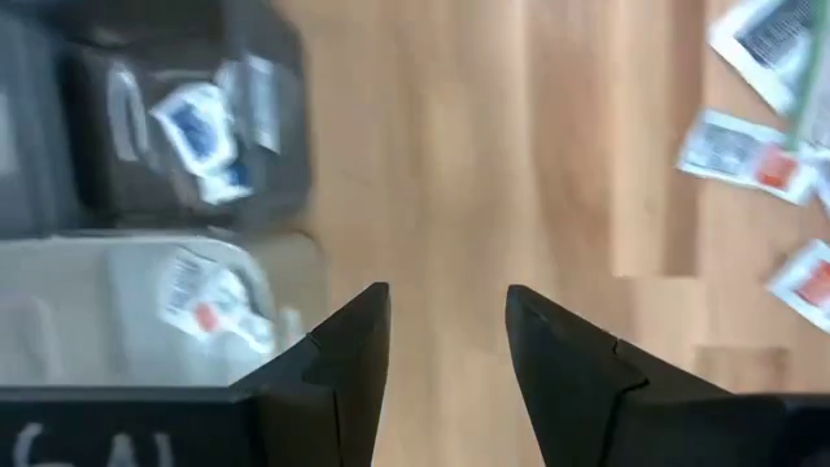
- The orange label located at <780, 166>: left or right of the hand?
(A) right
(B) left
- A
- What's the range from the camera to the orange label located at <780, 166>?
(A) 21cm
(B) 71cm
(C) 39cm
- A
- In the image seen by the wrist camera, must the arm shift upward or downward to aim at the orange label located at <780, 166>?
(A) up
(B) down
- A
